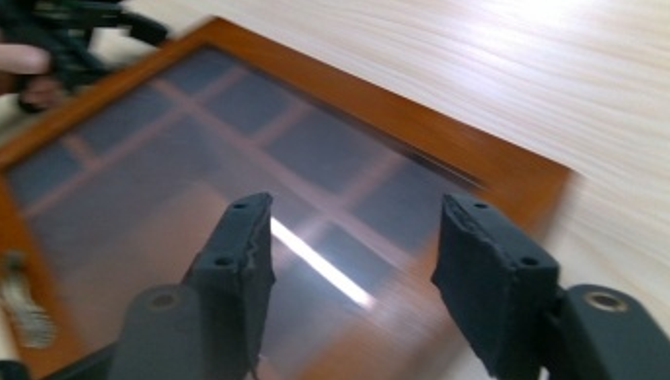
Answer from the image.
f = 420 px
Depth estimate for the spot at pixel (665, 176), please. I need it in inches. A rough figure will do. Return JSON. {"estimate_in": 9}
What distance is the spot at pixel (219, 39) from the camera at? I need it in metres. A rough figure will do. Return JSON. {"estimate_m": 0.30}
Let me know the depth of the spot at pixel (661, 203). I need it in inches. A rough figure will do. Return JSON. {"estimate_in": 8}
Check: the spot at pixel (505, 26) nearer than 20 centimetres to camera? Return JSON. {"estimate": false}
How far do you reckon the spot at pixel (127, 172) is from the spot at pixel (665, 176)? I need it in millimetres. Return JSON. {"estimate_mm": 286}
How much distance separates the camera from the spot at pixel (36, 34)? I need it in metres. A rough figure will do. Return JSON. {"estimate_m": 0.31}
